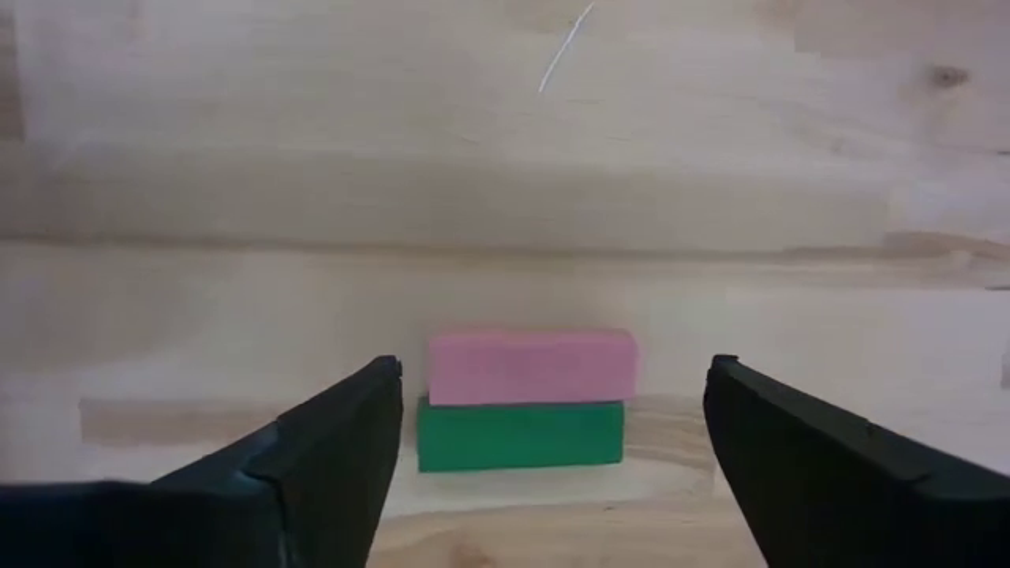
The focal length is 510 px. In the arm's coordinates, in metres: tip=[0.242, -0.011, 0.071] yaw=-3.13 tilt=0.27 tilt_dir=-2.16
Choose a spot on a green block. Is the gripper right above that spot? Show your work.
Green block: at (518, 437)
Where the gripper would land: (503, 312)
Gap right in the image ≈ 0.003 m
Gap up in the image ≈ -0.043 m
Image right, in the arm's axes = (cos(yaw), sin(yaw)) = (cos(-3.13), sin(-3.13)) = (-1.000, -0.012)
Image up, in the arm's axes = (-sin(yaw), cos(yaw)) = (0.012, -1.000)
Move = gap right × image right + gap up × image up = 0.003 × (-1.000, -0.012) + (-0.043) × (0.012, -1.000) = (-0.004, 0.043) m
Target = tip + move = (0.242, -0.011) + (-0.004, 0.043) = (0.238, 0.032) m
Length of the move = √((-0.004)² + 0.043²) = 0.043 m
Lined up (within 0.02 m)? 0.043 ≥ 0.02, so no
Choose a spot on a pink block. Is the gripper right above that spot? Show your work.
Pink block: at (531, 366)
Where the gripper would land: (503, 312)
Gap right in the image ≈ 0.009 m
Gap up in the image ≈ -0.020 m
Image right, in the arm's axes = (cos(yaw), sin(yaw)) = (cos(-3.13), sin(-3.13)) = (-1.000, -0.012)
Image up, in the arm's axes = (-sin(yaw), cos(yaw)) = (0.012, -1.000)
Move = gap right × image right + gap up × image up = 0.009 × (-1.000, -0.012) + (-0.020) × (0.012, -1.000) = (-0.009, 0.020) m
Target = tip + move = (0.242, -0.011) + (-0.009, 0.020) = (0.233, 0.009) m
Length of the move = √((-0.009)² + 0.020²) = 0.022 m
Lined up (within 0.02 m)? 0.022 ≥ 0.02, so no
